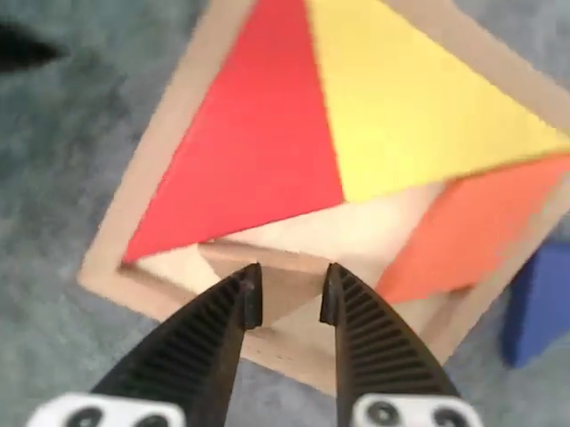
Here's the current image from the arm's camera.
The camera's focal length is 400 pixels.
### Find the distance between the point at (366, 118) and the camera.
Roughly 0.111 metres from the viewpoint.

### What is the distance between the camera and the tan triangle seen at (285, 269)?
The tan triangle seen at (285, 269) sits about 0.124 metres away.

### Of the point at (480, 399) and the point at (459, 108), which lies nearer to the camera?
The point at (459, 108) is the nearer one.

### At what distance from the camera does the yellow triangle seen at (410, 107) appear?
The yellow triangle seen at (410, 107) sits about 0.110 metres away.

### How far off is the yellow triangle seen at (410, 107) from the red triangle seen at (259, 151)?
Roughly 0.043 metres in a straight line.

